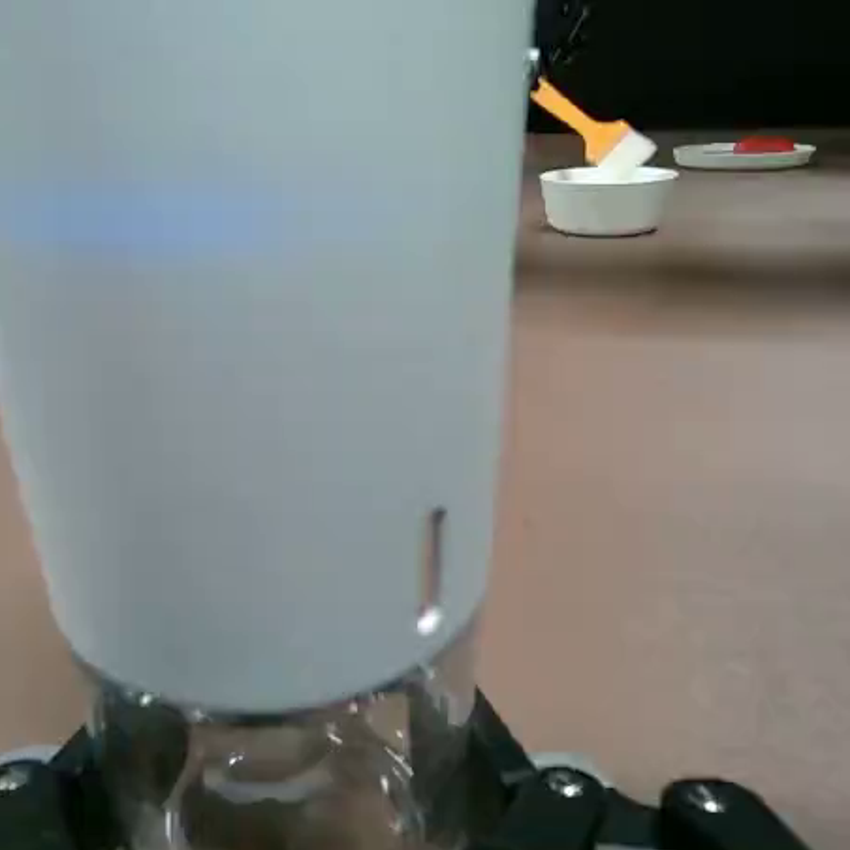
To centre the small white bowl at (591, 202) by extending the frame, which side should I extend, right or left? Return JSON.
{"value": "right"}
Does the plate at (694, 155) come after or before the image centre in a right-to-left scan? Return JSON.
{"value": "before"}
